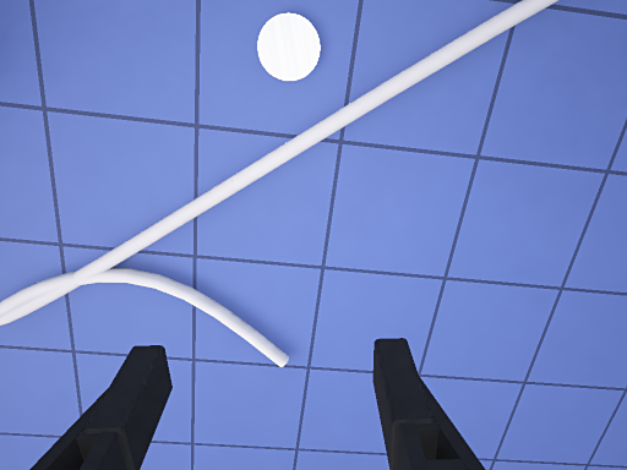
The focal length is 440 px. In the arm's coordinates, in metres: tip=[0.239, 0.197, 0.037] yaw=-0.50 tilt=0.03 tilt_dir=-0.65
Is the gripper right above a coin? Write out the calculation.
Coin: at (288, 47)
Spot straight below the gripper: (282, 214)
Error right in the image: about 0.006 m
Error up in the image: about 0.062 m
Image right, in the arm's axes = (cos(yaw), sin(yaw)) = (cos(-0.50), sin(-0.50)) = (0.878, -0.479)
Image up, in the arm's axes = (-sin(yaw), cos(yaw)) = (0.479, 0.878)
Move = error right * image right + error up * image up = 0.006 * (0.878, -0.479) + 0.062 * (0.479, 0.878) = (0.035, 0.052) m
Target = tip + move = (0.239, 0.197) + (0.035, 0.052) = (0.274, 0.249) m
Distance to move = sqrt(0.035^2 + 0.052^2) = 0.063 m
Lined up (within 0.02 m)? 0.063 >= 0.02, so no
